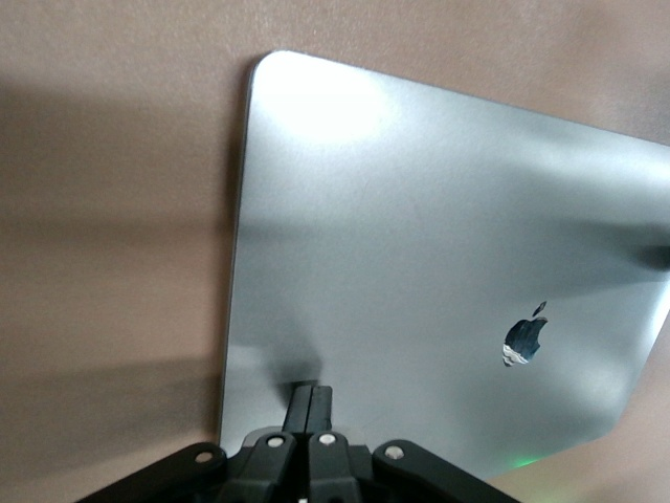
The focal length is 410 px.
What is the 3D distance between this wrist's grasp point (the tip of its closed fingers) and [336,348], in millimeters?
27

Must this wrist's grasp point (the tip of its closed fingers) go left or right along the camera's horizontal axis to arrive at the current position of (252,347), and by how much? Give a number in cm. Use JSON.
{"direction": "left", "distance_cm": 2.1}

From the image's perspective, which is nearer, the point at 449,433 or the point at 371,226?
the point at 371,226

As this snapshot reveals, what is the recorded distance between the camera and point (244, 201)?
0.423 ft

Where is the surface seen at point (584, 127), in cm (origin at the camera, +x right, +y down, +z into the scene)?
(11.3, -5.9, 18.4)

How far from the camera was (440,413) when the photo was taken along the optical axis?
8.19 inches

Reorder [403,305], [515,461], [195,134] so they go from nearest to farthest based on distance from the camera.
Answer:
[195,134], [403,305], [515,461]

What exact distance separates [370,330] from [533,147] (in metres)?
0.106

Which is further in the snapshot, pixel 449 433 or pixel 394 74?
pixel 449 433

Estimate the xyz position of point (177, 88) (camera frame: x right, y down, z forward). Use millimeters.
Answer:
(-45, -47, 113)

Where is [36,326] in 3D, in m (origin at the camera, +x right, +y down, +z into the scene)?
(-0.090, 0.021, 0.120)

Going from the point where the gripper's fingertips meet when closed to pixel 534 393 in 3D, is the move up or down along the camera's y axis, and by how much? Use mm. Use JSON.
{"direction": "down", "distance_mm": 20}

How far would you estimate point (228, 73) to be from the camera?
0.387ft

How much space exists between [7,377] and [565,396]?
0.289 meters

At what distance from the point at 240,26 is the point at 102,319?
0.322 feet

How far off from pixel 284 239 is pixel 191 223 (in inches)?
1.20

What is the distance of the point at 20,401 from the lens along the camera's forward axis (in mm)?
126

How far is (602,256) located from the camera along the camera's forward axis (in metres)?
0.224

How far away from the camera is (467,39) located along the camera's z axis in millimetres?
148

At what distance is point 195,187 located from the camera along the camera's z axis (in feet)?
0.411

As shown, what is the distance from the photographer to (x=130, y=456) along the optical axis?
0.494 feet

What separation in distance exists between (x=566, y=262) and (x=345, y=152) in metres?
0.144

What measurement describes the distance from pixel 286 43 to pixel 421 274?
0.100 m

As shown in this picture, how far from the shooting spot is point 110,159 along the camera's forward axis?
0.113 m

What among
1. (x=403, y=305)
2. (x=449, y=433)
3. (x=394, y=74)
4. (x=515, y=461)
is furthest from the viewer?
(x=515, y=461)

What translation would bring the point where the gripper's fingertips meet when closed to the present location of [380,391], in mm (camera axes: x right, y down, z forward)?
(29, -1, 19)
